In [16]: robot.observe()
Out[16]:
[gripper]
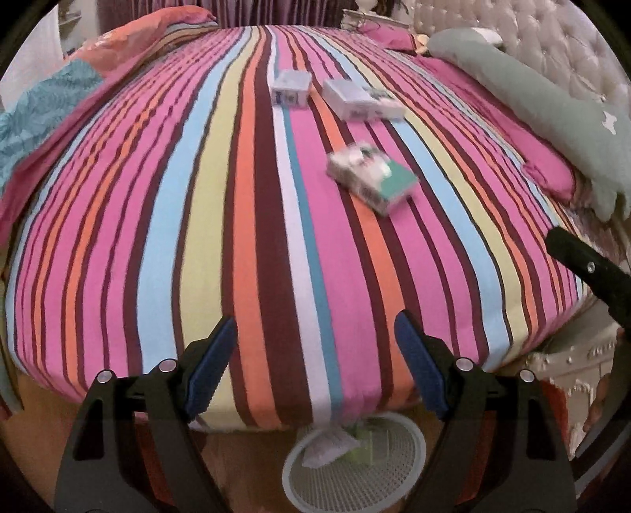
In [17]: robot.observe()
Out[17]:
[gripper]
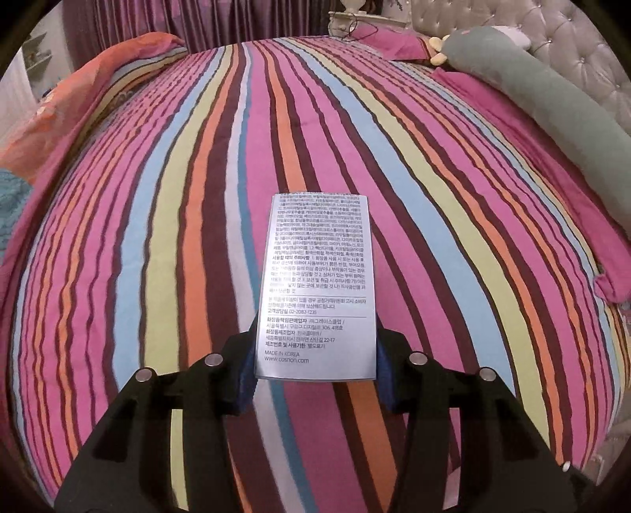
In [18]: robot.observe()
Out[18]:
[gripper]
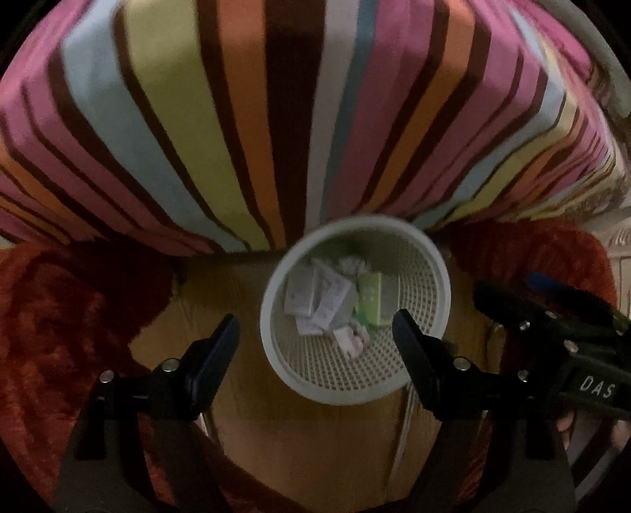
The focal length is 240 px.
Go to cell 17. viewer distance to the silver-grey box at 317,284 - 93mm
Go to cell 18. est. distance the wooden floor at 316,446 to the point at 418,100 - 679mm
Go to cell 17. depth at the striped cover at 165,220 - 198mm
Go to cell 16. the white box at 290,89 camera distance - 256mm
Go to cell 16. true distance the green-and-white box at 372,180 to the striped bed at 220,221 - 126mm
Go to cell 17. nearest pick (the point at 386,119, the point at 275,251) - the point at 275,251
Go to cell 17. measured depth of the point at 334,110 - 304mm
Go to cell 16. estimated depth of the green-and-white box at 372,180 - 187mm
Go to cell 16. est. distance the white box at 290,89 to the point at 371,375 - 320mm
